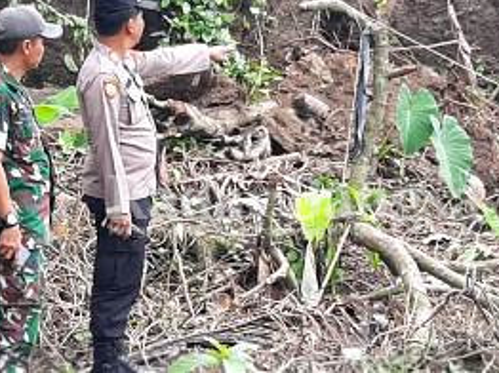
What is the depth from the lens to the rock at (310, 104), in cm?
857.0
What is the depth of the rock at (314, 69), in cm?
920.3
